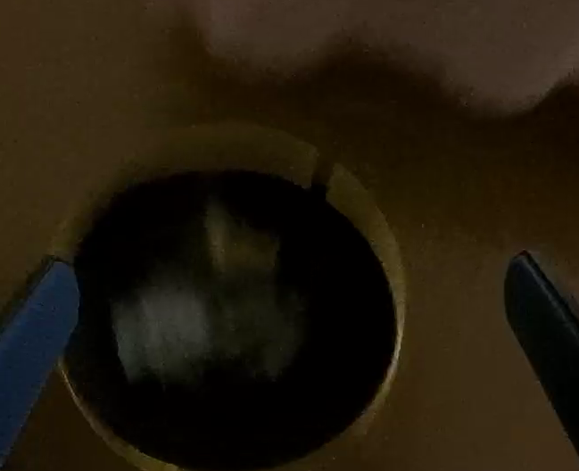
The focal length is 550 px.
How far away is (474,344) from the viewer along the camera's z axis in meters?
0.597

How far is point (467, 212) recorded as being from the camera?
60.3cm

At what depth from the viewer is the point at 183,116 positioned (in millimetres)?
597

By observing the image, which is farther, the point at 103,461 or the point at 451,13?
the point at 103,461

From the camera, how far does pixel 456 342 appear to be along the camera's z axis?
59.4 centimetres

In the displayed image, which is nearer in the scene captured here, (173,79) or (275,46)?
(275,46)

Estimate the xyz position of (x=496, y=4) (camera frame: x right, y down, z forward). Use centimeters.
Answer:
(15.0, -15.9, 34.6)

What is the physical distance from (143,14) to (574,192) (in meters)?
0.575

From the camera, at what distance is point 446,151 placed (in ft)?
2.002

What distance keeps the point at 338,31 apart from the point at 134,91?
0.277 meters

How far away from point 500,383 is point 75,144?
0.554m

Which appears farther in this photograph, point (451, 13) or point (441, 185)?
point (441, 185)

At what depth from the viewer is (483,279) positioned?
0.599 m

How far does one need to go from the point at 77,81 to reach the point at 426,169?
0.411 m

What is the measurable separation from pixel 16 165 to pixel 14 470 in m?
0.338

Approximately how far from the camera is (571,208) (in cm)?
60.9

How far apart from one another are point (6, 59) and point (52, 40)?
0.061 m

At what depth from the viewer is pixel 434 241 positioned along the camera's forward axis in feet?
1.949

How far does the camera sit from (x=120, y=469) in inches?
20.84

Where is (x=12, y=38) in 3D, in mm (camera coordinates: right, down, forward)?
(-334, -222, 568)

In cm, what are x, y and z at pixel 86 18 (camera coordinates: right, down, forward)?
(-24.7, -25.4, 59.2)
